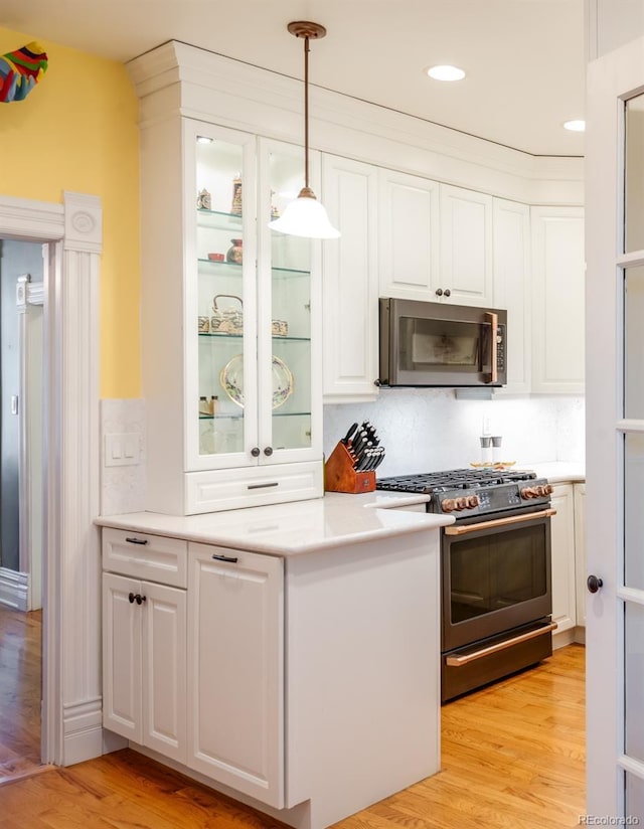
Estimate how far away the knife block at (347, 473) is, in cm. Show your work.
Opposite edges: (341, 440), (341, 493)
Physical span: about 23.1 cm
Span in pixels = 493 - 440 = 53 px
Focal length: about 840 px
Depth = focal length * physical span / span in pixels = 840 * 23.1 / 53 = 366.1 cm
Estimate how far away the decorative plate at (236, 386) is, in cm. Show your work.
Opposite edges: (220, 382), (293, 382)
Physical span: about 28.3 cm
Span in pixels = 293 - 220 = 73 px
Depth = focal length * physical span / span in pixels = 840 * 28.3 / 73 = 325.6 cm
